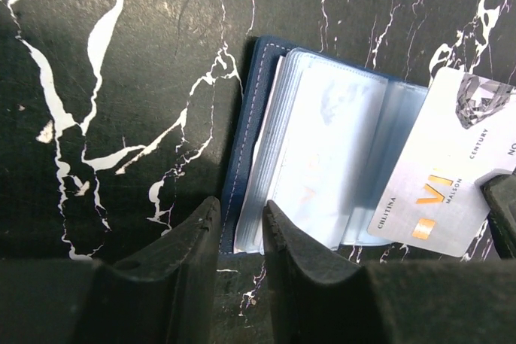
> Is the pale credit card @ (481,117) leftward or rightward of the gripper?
In this image, the pale credit card @ (481,117) sits on the gripper's right.
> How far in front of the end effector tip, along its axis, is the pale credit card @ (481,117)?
Moving straight along its axis, the tool tip reaches the level of the pale credit card @ (481,117) after 2.6 cm.
